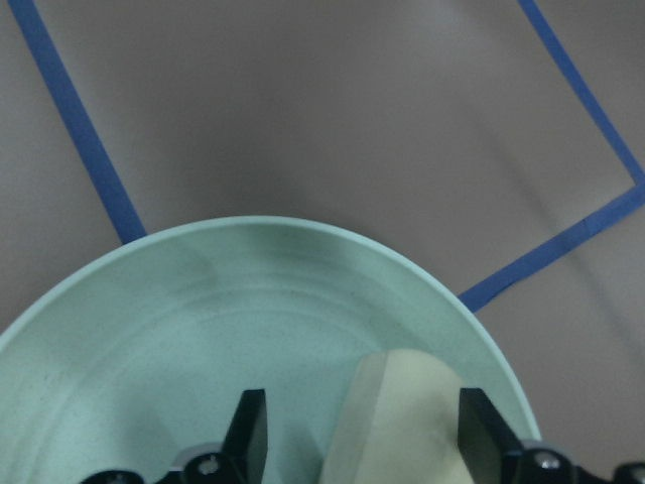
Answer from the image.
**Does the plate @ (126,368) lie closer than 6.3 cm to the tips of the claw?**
No.

